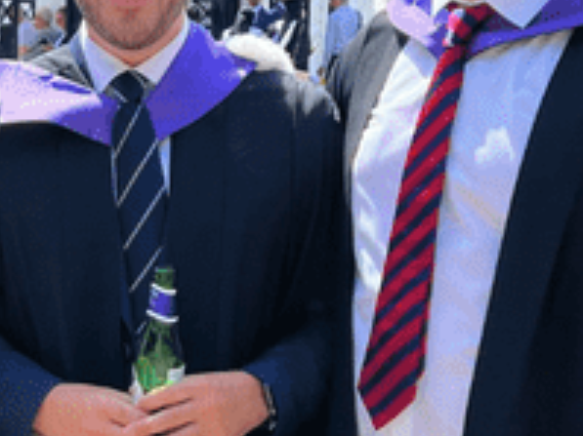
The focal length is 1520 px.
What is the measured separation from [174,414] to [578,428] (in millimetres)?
623

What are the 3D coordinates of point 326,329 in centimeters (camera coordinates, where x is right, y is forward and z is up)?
(6, 264, -19)

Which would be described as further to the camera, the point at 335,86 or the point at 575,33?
the point at 335,86

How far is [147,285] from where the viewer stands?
99.0 inches

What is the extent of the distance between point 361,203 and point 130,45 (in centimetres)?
48

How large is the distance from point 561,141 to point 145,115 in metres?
0.69

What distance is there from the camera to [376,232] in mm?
2503

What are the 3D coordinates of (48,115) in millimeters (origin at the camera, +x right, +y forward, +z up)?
(-401, 2473, 169)

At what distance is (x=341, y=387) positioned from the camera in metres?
2.55

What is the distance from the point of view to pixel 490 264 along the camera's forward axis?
2.42m

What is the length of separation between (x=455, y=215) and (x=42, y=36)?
18.5 meters

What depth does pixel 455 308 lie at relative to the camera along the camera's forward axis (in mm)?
2433

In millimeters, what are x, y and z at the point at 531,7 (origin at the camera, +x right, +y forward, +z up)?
(382, 2463, 338)

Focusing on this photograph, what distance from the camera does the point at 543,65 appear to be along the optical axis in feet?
8.05

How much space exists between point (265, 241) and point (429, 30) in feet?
1.48

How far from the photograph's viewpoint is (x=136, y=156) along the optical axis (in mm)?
2545

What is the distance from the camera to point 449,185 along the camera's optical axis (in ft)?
8.02

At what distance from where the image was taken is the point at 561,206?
2.35 meters

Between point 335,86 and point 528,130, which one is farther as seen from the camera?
point 335,86

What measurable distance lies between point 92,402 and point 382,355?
47 cm
